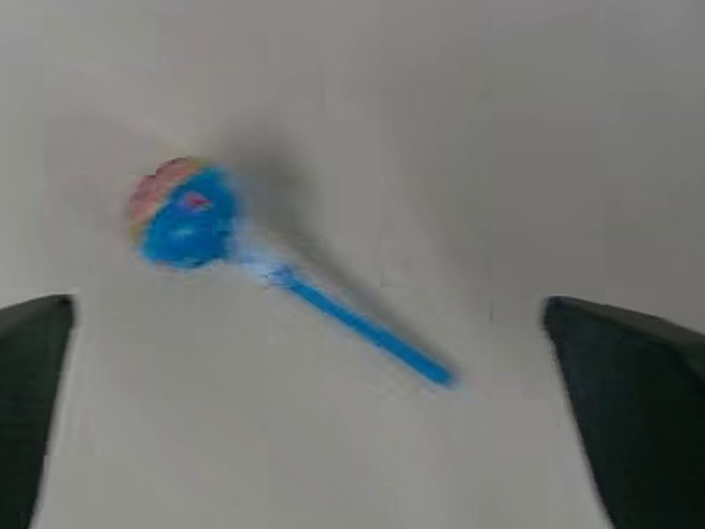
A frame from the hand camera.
The spot at pixel x=0, y=514 is at a depth of 7cm.
The spot at pixel x=555, y=305 is at a depth of 11cm.
The spot at pixel x=221, y=207 is at a depth of 15cm.
The spot at pixel x=598, y=389 is at a depth of 9cm.
The spot at pixel x=604, y=428 is at a depth of 9cm.
The spot at pixel x=53, y=331 is at a depth of 9cm.
Seen from the camera, the spot at pixel x=609, y=375 lies at a depth of 9cm.
